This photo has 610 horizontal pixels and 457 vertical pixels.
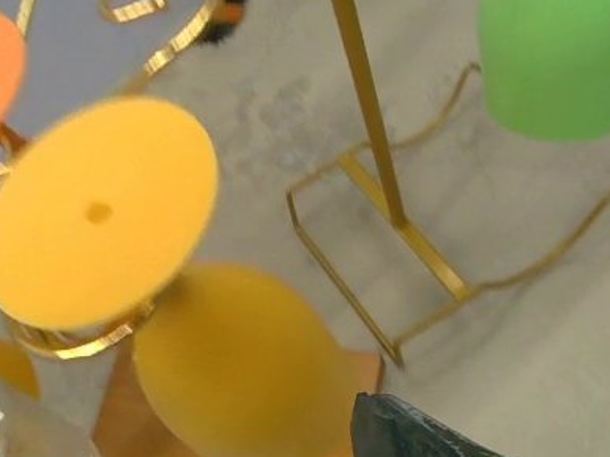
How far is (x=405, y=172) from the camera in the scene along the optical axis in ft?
1.902

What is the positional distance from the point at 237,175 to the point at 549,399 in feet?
1.034

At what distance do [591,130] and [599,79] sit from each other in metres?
0.029

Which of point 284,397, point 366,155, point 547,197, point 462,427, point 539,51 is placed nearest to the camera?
point 284,397

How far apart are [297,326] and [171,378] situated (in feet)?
0.174

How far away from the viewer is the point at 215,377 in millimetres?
239

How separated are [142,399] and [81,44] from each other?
383 millimetres

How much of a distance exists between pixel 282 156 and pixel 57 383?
11.18 inches

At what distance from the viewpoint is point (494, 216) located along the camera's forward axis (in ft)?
1.777

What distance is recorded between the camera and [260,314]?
0.247 meters

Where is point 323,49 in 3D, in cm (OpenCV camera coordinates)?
(1.4, -16.7, 67.1)

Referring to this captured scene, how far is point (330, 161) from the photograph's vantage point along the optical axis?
55.4 centimetres

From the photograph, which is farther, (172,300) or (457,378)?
(457,378)

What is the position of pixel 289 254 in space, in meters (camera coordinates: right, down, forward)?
(-0.015, 0.022, 0.569)

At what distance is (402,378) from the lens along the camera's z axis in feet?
1.623

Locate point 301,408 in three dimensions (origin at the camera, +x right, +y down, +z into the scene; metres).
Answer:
(-0.002, 0.071, 0.266)

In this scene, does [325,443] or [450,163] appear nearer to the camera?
[325,443]

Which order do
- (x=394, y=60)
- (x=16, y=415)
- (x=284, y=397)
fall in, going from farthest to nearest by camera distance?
(x=394, y=60), (x=284, y=397), (x=16, y=415)

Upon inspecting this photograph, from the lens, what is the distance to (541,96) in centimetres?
32.9

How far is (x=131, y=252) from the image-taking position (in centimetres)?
17.6

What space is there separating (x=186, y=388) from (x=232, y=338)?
1.01 inches

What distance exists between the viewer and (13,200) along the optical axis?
0.644ft

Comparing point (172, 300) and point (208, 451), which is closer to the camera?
point (172, 300)
